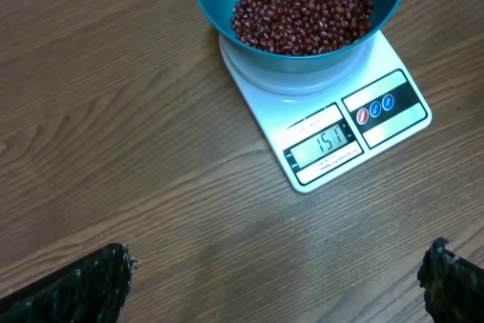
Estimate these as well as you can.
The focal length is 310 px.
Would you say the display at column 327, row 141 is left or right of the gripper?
Right
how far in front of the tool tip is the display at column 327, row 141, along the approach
19.6 cm
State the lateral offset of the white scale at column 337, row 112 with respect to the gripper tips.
Right by 5.5 cm
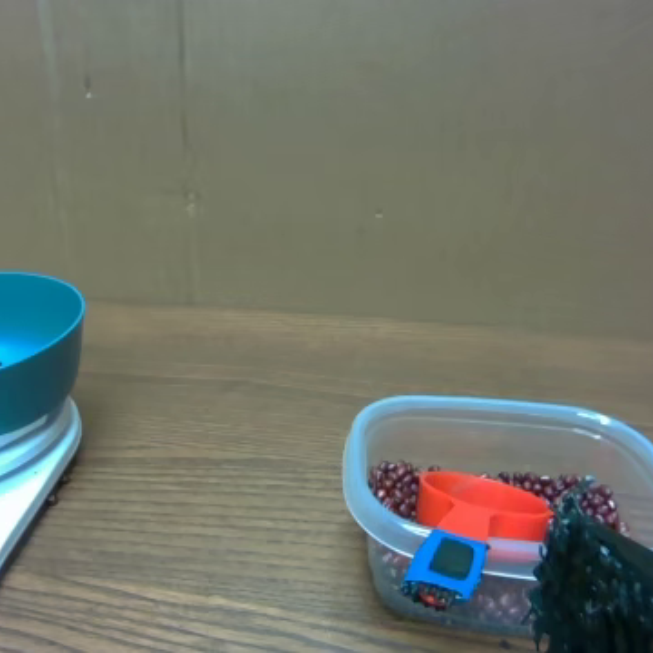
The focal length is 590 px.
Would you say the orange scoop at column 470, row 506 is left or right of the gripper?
Right
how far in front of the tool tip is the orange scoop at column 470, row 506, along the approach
13.7 cm
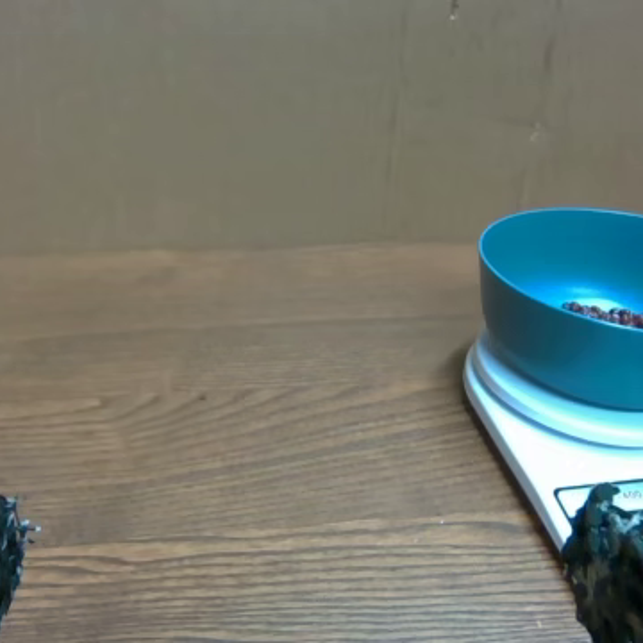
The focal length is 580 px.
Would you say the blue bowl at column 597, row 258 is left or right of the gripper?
Right
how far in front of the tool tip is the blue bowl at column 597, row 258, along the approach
32.1 cm
